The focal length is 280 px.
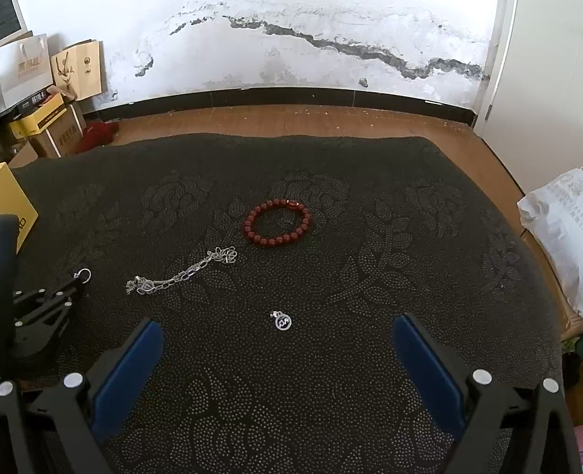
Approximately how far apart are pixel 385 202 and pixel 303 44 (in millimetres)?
1284

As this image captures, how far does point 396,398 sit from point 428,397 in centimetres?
13.3

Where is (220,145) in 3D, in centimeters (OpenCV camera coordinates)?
(-10.2, -13.3, 39.0)

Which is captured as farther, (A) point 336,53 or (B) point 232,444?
(A) point 336,53

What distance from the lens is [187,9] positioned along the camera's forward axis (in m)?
0.998

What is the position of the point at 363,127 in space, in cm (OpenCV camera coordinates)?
(36.3, -54.7, 131.2)

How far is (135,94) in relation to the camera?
1.327m

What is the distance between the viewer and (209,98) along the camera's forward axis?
1406mm

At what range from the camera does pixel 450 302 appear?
235 millimetres

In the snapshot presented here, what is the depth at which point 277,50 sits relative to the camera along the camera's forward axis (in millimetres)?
1218

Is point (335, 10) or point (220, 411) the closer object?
point (220, 411)

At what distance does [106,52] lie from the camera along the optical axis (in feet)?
3.559

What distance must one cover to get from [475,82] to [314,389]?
6.082ft

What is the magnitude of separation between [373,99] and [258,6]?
31.73 inches

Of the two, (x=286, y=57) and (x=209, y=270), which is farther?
(x=286, y=57)

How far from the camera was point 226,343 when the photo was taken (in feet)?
0.693

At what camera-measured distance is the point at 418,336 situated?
8.9 centimetres

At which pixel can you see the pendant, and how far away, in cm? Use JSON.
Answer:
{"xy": [281, 321], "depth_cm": 22.5}
